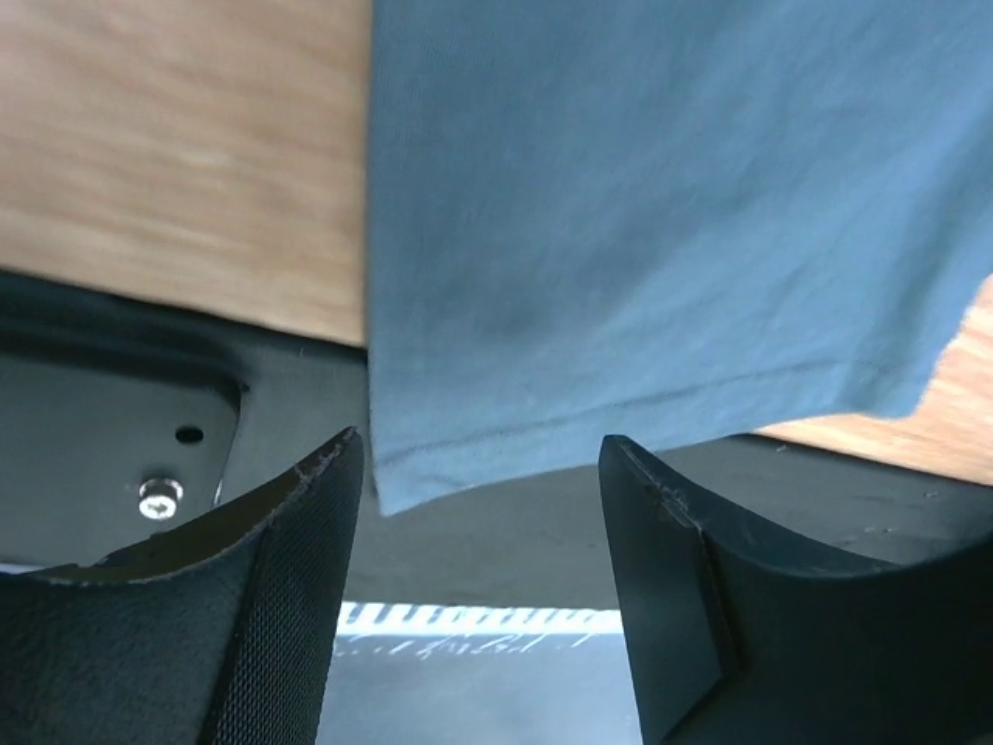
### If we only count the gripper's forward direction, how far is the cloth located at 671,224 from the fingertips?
Still 0.041m.

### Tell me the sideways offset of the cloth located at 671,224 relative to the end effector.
Maybe 0.046m to the right.

